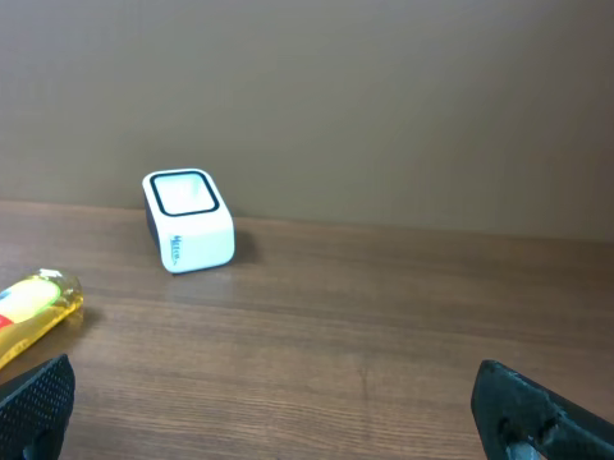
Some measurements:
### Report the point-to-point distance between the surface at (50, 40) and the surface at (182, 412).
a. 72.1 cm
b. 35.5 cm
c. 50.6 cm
c

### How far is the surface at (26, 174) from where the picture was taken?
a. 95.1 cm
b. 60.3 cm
b

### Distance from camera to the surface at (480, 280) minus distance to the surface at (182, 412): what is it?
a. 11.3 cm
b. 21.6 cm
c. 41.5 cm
b

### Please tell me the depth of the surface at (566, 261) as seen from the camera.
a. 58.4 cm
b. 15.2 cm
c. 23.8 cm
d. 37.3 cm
a

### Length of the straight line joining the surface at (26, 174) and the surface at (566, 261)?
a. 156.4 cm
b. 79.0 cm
b

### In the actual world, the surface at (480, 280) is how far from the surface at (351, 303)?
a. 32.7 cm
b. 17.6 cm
b

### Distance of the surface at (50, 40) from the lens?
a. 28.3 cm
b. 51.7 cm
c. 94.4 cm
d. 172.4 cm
b

